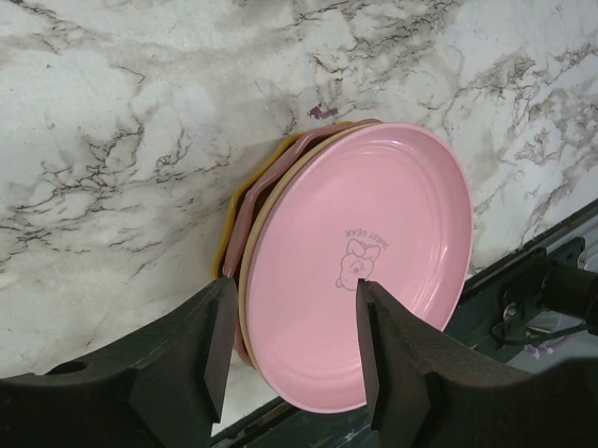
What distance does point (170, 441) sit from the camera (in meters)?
0.083

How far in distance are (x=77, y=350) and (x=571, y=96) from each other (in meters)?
0.575

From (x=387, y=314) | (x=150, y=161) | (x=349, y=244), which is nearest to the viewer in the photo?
(x=387, y=314)

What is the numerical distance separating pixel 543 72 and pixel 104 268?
18.81 inches

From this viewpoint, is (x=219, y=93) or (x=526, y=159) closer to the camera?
(x=219, y=93)

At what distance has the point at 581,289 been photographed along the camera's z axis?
0.482 metres

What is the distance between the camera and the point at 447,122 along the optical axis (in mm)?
382

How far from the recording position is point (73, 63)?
0.718ft

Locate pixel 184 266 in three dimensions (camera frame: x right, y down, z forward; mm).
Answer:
(-74, 28, 271)

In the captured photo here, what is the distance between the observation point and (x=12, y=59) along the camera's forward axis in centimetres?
20.6

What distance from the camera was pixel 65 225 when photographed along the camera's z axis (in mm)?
230

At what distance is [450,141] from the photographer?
390 mm

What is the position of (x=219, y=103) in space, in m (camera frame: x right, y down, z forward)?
(-0.049, -0.075, 0.264)

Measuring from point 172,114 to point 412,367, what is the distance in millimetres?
219

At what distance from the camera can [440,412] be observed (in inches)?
2.38

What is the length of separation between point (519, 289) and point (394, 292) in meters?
0.268

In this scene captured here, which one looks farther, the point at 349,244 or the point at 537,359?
the point at 537,359

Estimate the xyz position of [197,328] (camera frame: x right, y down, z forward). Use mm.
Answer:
(-25, 26, 102)

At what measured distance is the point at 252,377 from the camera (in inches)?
12.43

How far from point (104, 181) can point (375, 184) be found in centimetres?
16.5

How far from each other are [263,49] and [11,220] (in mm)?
176

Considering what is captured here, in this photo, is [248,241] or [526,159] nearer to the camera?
[248,241]

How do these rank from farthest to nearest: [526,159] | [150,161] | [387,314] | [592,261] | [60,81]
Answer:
[592,261]
[526,159]
[150,161]
[60,81]
[387,314]
